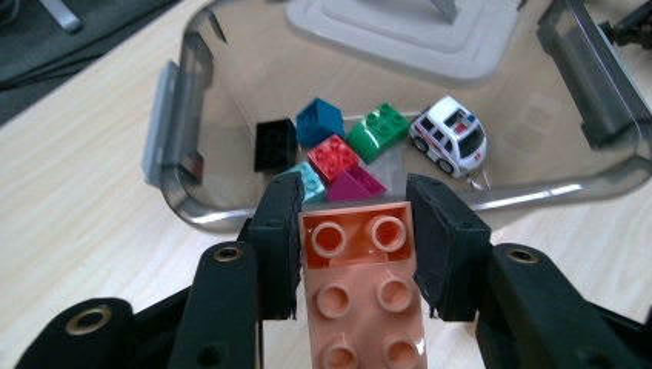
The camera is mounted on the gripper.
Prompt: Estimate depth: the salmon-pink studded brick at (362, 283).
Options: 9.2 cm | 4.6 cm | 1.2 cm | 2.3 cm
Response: 9.2 cm

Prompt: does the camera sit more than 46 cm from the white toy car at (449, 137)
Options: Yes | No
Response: No

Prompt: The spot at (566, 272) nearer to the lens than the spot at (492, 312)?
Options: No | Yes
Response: No

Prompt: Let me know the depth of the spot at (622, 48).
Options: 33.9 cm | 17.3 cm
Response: 33.9 cm

